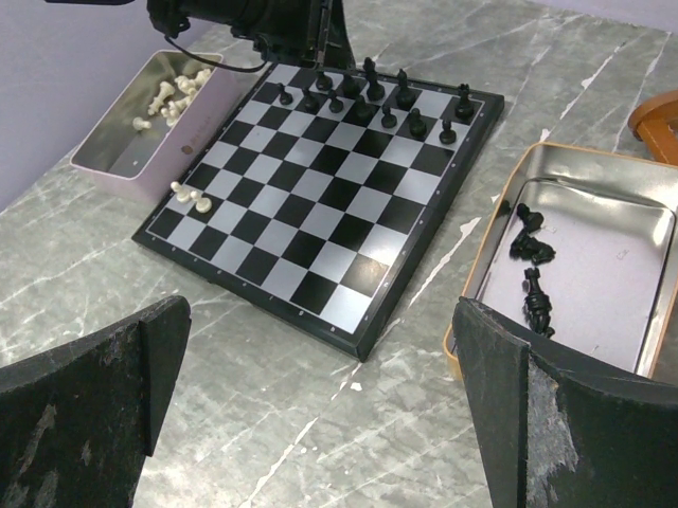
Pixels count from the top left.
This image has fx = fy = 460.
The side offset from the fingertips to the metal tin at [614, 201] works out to 8.9 inches right.
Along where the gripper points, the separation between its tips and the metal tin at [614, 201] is 7.3 inches.
